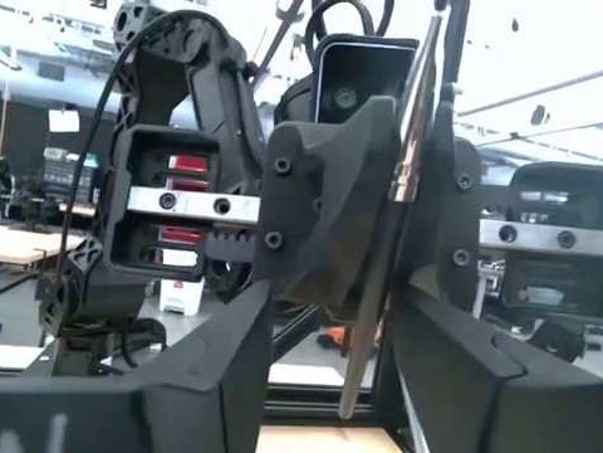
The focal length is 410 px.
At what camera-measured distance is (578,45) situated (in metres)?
3.343

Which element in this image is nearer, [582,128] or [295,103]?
[295,103]

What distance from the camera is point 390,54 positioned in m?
0.173

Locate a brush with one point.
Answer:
[388,214]

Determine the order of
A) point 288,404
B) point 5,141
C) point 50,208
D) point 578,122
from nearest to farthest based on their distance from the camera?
point 288,404
point 50,208
point 5,141
point 578,122

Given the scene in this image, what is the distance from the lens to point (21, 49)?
3.938m

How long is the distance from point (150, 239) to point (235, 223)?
38mm

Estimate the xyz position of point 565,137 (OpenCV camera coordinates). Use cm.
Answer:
(263.8, -88.4, 405.9)

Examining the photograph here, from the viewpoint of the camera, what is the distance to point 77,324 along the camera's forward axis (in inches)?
16.33

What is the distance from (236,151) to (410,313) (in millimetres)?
223

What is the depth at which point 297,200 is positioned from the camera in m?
0.129

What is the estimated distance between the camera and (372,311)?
0.107m

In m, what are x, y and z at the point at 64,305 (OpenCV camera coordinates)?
(-0.231, 0.077, 0.391)

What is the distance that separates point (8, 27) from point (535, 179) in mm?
5132

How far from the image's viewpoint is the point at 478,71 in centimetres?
400.2

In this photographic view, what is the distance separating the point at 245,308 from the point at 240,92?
0.268 meters

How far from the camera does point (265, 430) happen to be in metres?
0.449

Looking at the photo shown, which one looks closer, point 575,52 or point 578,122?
point 575,52
